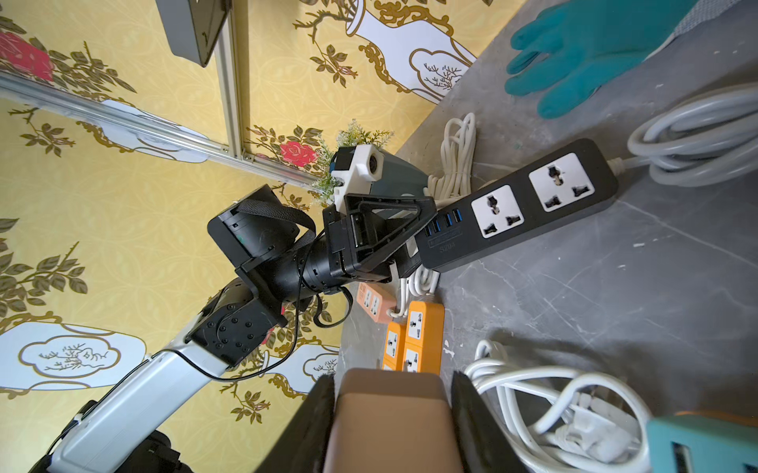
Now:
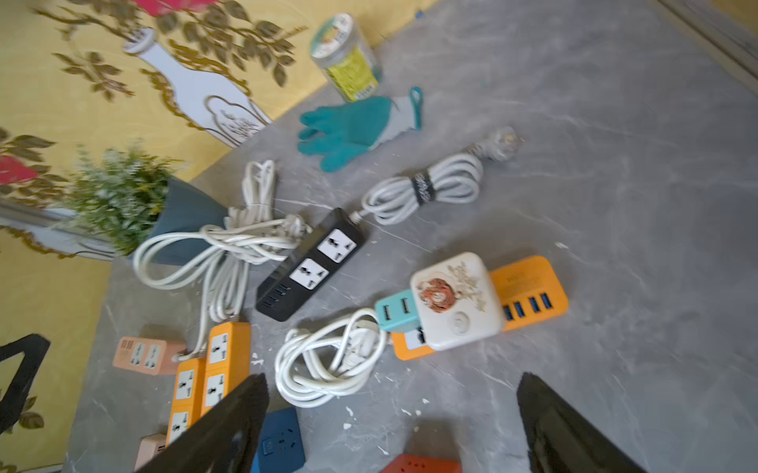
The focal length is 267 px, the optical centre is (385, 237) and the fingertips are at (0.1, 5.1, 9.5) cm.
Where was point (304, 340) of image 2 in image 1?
[502, 370]
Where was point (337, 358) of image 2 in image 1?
[546, 421]
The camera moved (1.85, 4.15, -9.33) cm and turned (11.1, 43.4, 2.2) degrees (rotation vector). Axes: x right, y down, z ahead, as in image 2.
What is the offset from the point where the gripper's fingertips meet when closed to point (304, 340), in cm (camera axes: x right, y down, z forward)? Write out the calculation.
Same point in image 1: (502, 370)
Lens distortion: small
With the camera's turn undone = (502, 370) rotated by (-11.1, -43.4, -2.2) degrees = (296, 436)
Disparity in y = 436 − 340 = 96 px
Pixels from centre = 436 − 237 = 199 px
Depth = (focal length × move down − pixels from centre × move ahead) / disparity = (267 × 4.15 − 199 × (-9.33)) / 96 = (1108.05 − (-1856.67)) / 96 = 2964.72 / 96 = 30.9 cm
Right of the camera ≈ -9.4 cm
Down from the camera ≈ 11.2 cm
From the fingertips = (right, down, depth) − fingertips = (-9.4, 11.2, 30.9) − (0.1, 5.1, 9.5) = (-9.5, 6.1, 21.4) cm
Between the fingers? no
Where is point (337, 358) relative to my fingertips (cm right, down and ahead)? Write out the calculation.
Same point in image 1: (546, 421)
Lens distortion: small
With the camera's turn undone = (546, 421) rotated by (-11.1, -43.4, -2.2) degrees = (340, 471)
Disparity in y = 471 − 358 = 113 px
Pixels from centre = 471 − 237 = 234 px
Depth = (focal length × move down − pixels from centre × move ahead) / disparity = (267 × 4.15 − 234 × (-9.33)) / 113 = (1108.05 − (-2183.22)) / 113 = 3291.27 / 113 = 29.1 cm
Right of the camera ≈ -5.2 cm
Down from the camera ≈ 12.4 cm
From the fingertips = (right, down, depth) − fingertips = (-5.2, 12.4, 29.1) − (0.1, 5.1, 9.5) = (-5.3, 7.3, 19.6) cm
Between the fingers? no
